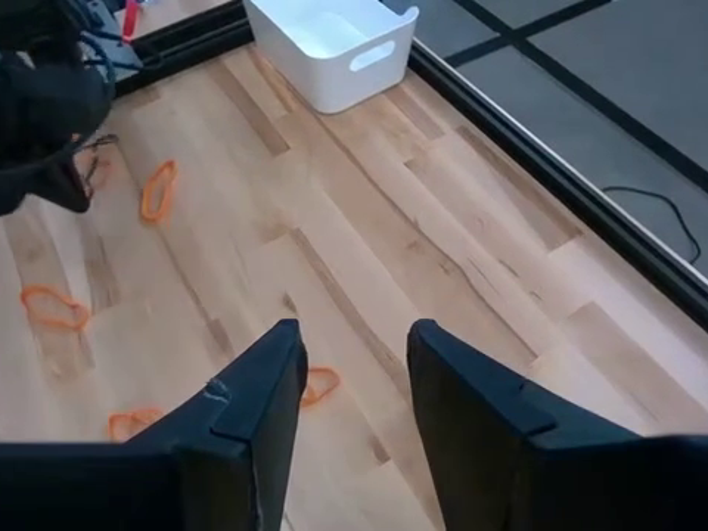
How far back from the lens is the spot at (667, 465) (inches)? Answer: 1.6 inches.
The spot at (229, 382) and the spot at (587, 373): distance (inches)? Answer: 15.2 inches.
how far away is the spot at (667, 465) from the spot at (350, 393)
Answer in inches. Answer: 14.0 inches.
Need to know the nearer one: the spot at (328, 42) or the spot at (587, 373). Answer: The spot at (587, 373).
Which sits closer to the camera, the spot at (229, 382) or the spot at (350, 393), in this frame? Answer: The spot at (229, 382).
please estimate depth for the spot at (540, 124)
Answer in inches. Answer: 69.0 inches.
